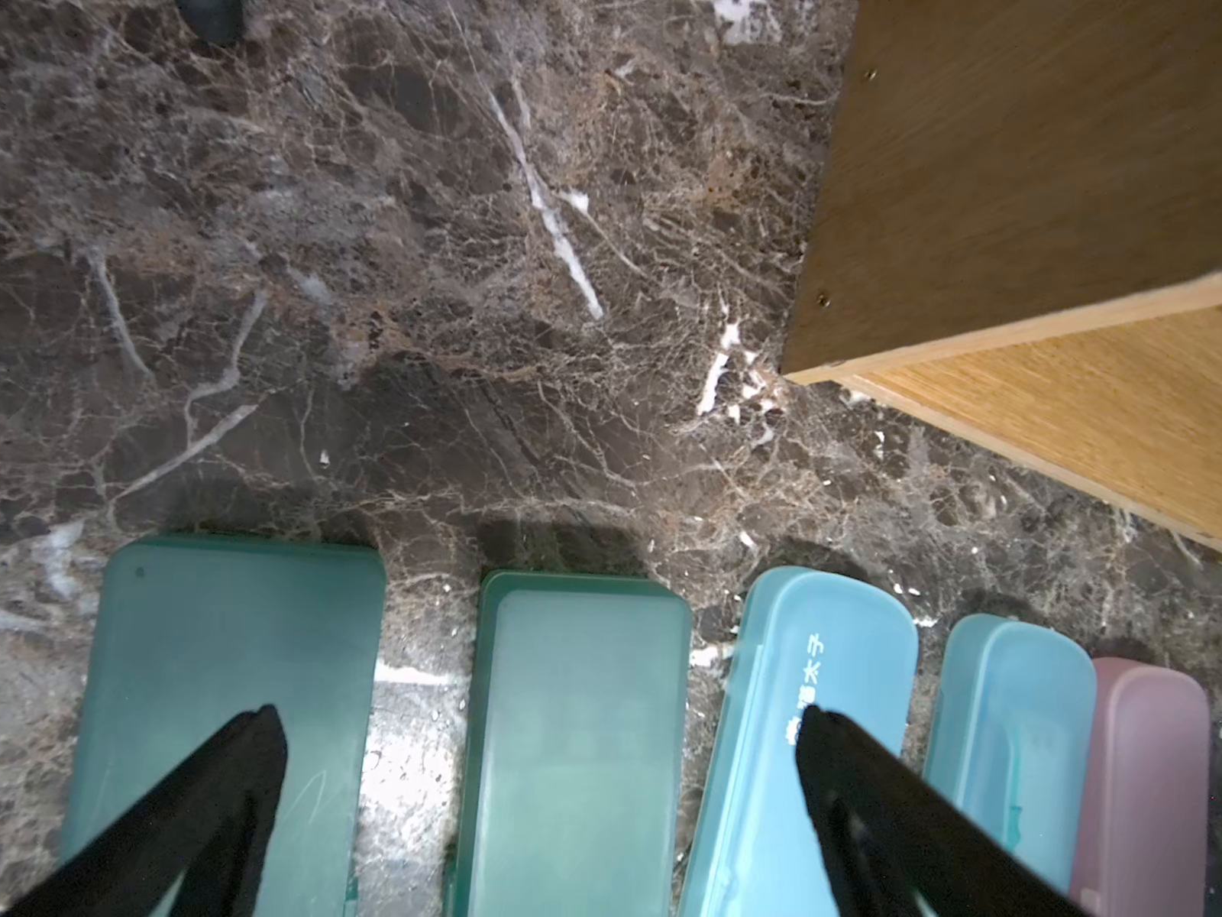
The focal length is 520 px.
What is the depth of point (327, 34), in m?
0.17
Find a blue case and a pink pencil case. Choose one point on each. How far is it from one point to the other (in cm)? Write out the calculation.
Blue case: pixel (1018, 679), depth ~ 22.1 cm
Pink pencil case: pixel (1146, 791), depth ~ 26.8 cm
Difference in the image plane ~ 13.2 cm
Depth difference = 26.8 - 22.1 = 4.7 cm
Distance = sqrt(difference in the image plane**2 + depth difference**2) = sqrt(13.2**2 + 4.7**2) = 14.0 cm
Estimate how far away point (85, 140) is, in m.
0.15
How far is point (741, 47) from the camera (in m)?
0.22
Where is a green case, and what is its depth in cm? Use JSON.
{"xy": [234, 625], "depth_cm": 13.5}
